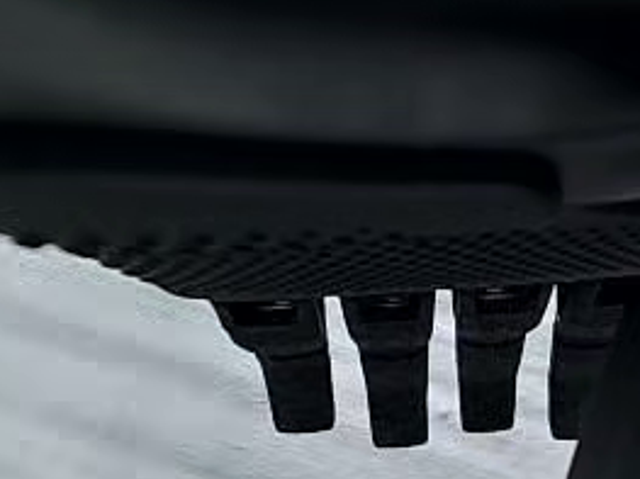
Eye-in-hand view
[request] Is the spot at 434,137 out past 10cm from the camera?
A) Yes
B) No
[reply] B
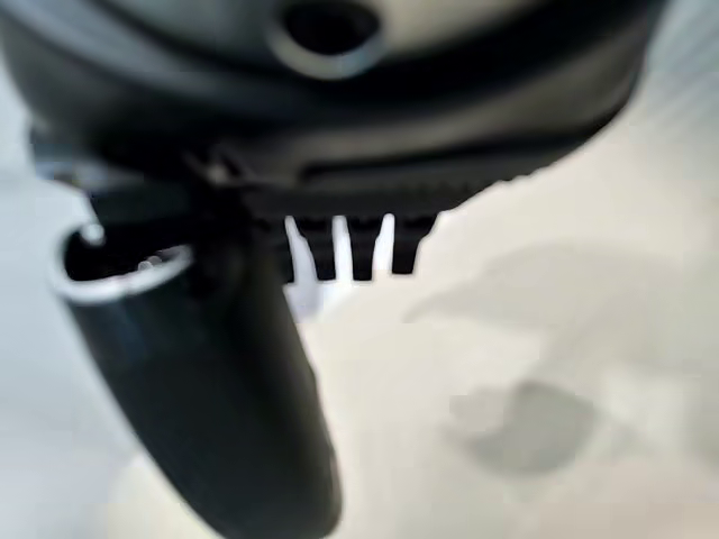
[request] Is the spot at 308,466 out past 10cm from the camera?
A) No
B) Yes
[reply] A
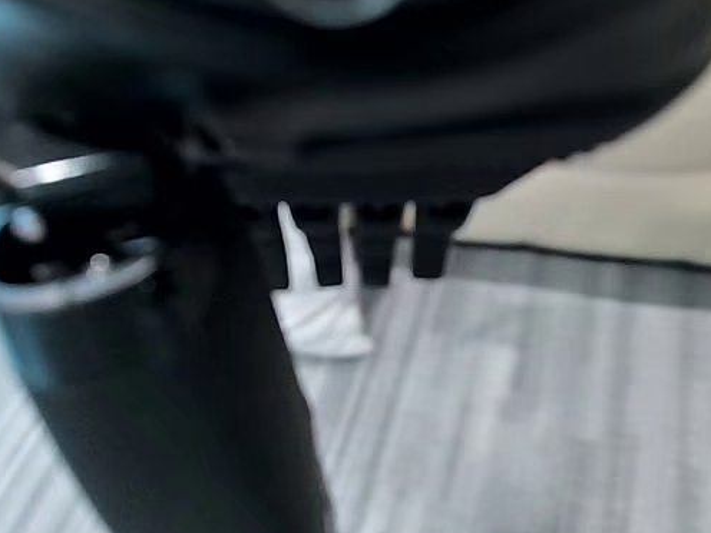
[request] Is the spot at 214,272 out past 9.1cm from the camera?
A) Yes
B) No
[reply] B
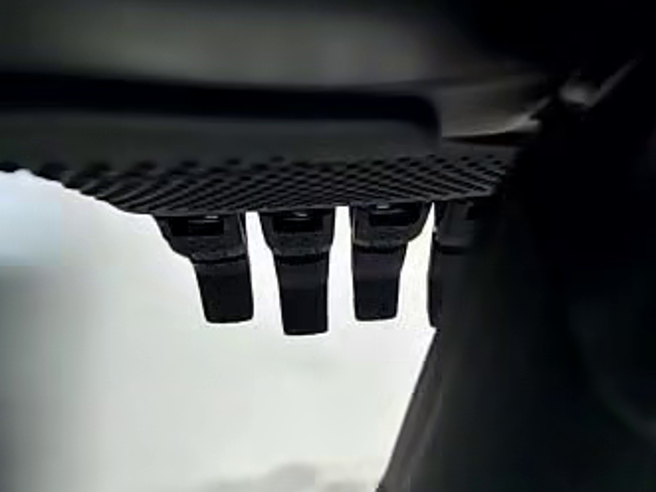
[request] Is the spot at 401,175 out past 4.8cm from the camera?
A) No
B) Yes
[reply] B
